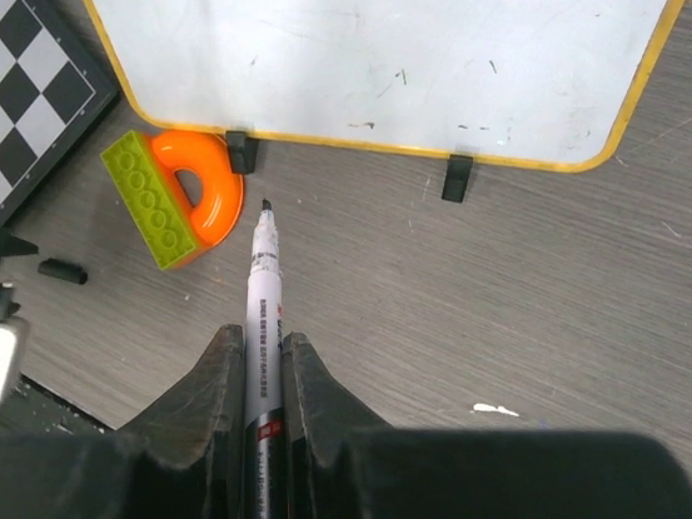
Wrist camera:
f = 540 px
To shove the lime-green studded brick at (148, 199) toward the middle of the image, which side of it do you press on, right or left? Return JSON.
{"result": "left"}
When the lime-green studded brick at (148, 199) is dragged toward the photo's centre, which side of it trails, left or right? Return JSON.
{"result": "left"}
